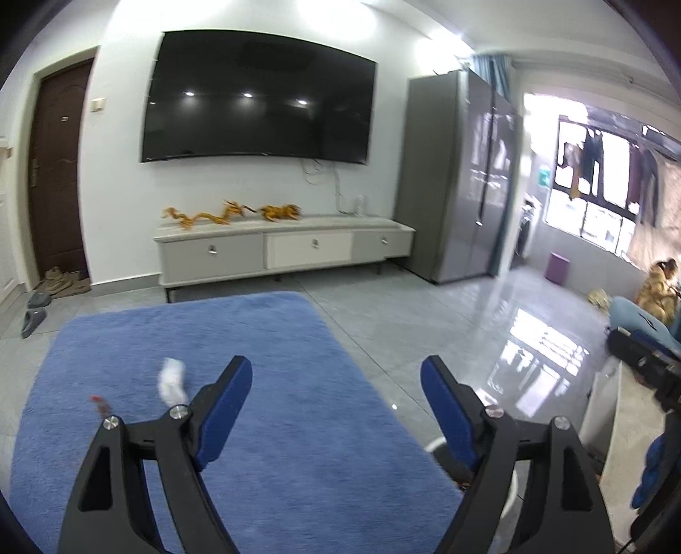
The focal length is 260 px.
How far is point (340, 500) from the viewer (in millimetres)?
197

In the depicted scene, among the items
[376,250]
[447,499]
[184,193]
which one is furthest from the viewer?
[376,250]

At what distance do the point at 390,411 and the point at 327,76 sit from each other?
1876 millimetres

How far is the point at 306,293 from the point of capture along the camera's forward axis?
1.608 m

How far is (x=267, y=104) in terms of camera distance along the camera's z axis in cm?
125.3

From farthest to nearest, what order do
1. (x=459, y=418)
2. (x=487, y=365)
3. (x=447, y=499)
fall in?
(x=487, y=365)
(x=447, y=499)
(x=459, y=418)

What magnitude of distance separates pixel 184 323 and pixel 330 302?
114.3cm

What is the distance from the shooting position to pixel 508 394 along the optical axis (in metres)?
0.922

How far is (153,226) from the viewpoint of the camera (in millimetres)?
1277

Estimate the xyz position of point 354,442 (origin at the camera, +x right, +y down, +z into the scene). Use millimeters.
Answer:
(21, 181, 268)

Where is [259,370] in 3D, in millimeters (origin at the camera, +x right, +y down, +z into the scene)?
(-113, 121, 358)

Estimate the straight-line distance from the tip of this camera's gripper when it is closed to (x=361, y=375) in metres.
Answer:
0.266

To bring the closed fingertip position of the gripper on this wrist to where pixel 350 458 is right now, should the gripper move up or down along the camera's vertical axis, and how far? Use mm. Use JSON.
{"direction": "down", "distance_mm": 156}

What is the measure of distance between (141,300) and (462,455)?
170.2 centimetres

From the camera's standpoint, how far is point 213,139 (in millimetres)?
1202

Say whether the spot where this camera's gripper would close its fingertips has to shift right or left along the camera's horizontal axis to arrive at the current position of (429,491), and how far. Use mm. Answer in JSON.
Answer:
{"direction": "right", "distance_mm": 100}

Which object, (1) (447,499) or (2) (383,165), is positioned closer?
(1) (447,499)

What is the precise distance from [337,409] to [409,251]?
6.326 feet

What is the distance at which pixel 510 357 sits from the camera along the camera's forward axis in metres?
1.173

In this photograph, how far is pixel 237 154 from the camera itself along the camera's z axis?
4.371 feet

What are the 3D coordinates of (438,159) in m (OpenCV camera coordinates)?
(0.755, -0.952, 1.666)

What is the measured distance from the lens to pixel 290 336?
0.442 meters

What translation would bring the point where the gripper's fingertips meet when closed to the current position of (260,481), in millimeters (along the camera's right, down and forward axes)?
(-79, 165, 75)

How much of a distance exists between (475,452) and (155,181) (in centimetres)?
171.3

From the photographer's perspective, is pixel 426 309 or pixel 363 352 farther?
pixel 426 309

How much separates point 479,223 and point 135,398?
2.317 metres

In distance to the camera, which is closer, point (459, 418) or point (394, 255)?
point (459, 418)
